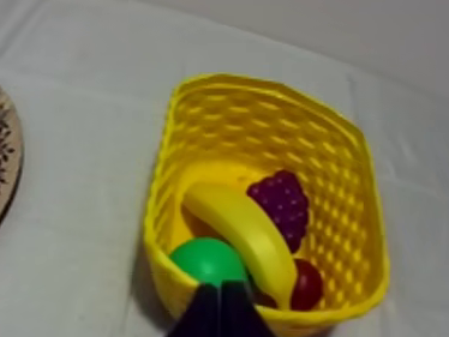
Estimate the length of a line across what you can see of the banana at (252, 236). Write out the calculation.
Actual size ~ 3.4 cm
Edge pixels: (237, 251), (271, 220)
Size in pixels = sqrt((271 - 237)**2 + (251 - 220)**2) = 46 px
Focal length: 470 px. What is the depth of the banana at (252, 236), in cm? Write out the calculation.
Depth = focal length * actual size / size in pixels = 470 * 3.4 / 46 = 34.7 cm
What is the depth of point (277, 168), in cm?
46.8
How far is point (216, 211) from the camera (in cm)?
36.2
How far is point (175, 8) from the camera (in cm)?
61.3
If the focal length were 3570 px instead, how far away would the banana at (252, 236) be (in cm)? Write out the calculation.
Depth = focal length * actual size / size in pixels = 3570 * 3.4 / 46 = 263.9 cm
